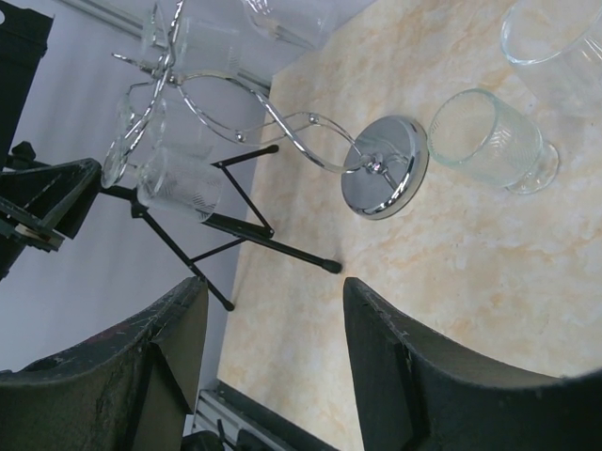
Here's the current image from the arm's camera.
range to the point at (440,49) (centimeters) = 55.0
the point at (380,313) vs the point at (146,368) nearer = point at (146,368)
the point at (500,209) camera depth (centimeters) = 42.3
the point at (379,247) camera distance (centimeters) = 55.0
closest between the point at (218,141) and the point at (562,132) = point at (562,132)
